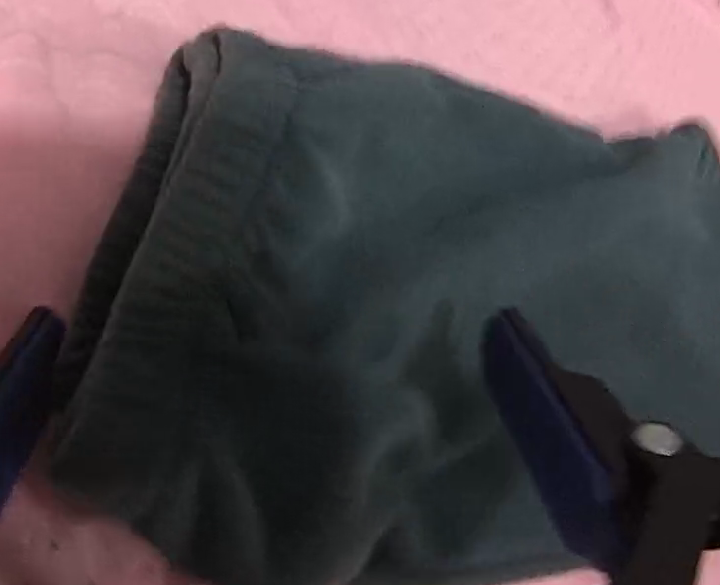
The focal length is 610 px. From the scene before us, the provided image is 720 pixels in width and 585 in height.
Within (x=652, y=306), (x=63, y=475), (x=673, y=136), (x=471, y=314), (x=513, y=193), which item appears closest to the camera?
(x=63, y=475)

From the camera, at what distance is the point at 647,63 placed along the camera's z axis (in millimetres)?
278

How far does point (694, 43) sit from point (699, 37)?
1.6 centimetres

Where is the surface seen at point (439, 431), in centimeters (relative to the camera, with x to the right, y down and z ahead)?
(1.8, 3.1, 13.2)

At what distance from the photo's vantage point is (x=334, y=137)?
132 millimetres

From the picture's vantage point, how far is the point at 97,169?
0.127 meters

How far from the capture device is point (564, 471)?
86mm

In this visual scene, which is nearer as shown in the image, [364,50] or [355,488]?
[355,488]

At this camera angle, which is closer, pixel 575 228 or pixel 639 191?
pixel 575 228

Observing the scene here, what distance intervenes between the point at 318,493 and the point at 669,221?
0.173 meters

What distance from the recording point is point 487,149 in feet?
0.552

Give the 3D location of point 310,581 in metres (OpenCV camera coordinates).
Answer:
(-0.008, 0.057, 0.110)

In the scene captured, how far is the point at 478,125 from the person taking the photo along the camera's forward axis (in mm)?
169

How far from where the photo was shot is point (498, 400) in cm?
11.1

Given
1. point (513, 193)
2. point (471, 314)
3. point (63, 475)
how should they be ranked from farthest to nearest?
point (513, 193), point (471, 314), point (63, 475)

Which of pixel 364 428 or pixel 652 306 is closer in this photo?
pixel 364 428

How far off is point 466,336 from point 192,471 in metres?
0.070

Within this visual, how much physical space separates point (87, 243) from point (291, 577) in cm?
8.1

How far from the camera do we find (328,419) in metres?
0.115

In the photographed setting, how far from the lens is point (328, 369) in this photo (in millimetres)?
119

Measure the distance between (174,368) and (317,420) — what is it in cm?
2.8

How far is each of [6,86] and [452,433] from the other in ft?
0.427

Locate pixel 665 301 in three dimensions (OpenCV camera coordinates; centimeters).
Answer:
(11.0, 0.8, 20.2)
